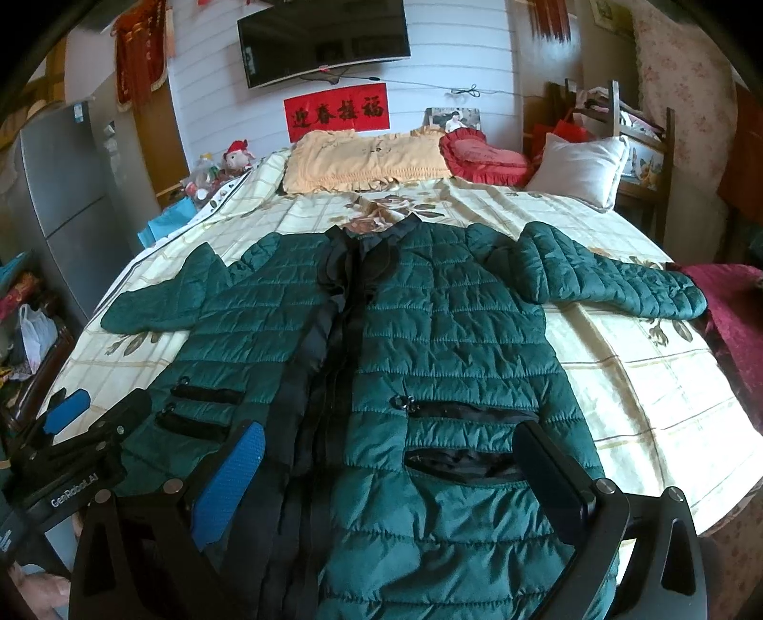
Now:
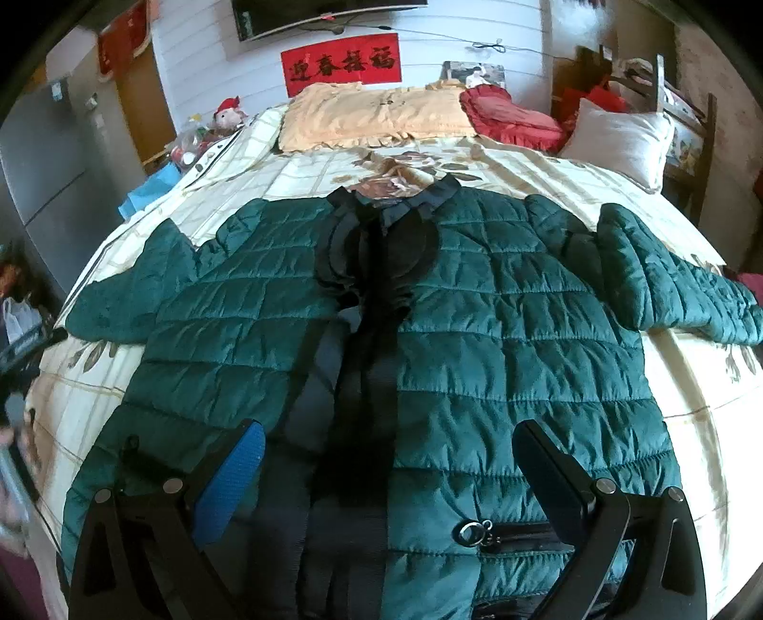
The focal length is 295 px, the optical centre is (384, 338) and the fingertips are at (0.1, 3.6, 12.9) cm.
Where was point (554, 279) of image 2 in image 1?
[474, 276]
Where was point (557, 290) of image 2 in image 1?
[475, 283]
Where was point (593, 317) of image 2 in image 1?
[499, 296]
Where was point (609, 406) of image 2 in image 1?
[504, 345]
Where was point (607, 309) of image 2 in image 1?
[512, 291]
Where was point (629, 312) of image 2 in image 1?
[528, 290]
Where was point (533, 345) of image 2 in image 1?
[452, 314]
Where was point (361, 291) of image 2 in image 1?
[345, 286]
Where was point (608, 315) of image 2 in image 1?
[512, 295]
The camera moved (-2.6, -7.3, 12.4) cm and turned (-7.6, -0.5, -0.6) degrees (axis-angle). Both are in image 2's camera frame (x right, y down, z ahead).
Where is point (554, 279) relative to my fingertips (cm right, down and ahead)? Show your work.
Match in image 1: (474, 276)
Lens distortion: too large to triangulate
Depth by eye ≈ 21.6 cm
Right of the camera ≈ 14.4 cm
Down from the camera ≈ -5.0 cm
From the fingertips = (right, down, depth) - fingertips = (14.4, -5.0, 21.6) - (0.1, 3.6, 12.9) = (14.3, -8.6, 8.7) cm
If I closed now, would that point be between the fingertips? no
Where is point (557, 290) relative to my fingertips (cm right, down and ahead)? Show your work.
Match in image 1: (475, 283)
Lens distortion: too large to triangulate
Depth by eye ≈ 21.3 cm
Right of the camera ≈ 14.4 cm
Down from the camera ≈ -4.0 cm
From the fingertips = (right, down, depth) - fingertips = (14.4, -4.0, 21.3) - (0.1, 3.6, 12.9) = (14.3, -7.6, 8.4) cm
If I closed now, would that point be between the fingertips? no
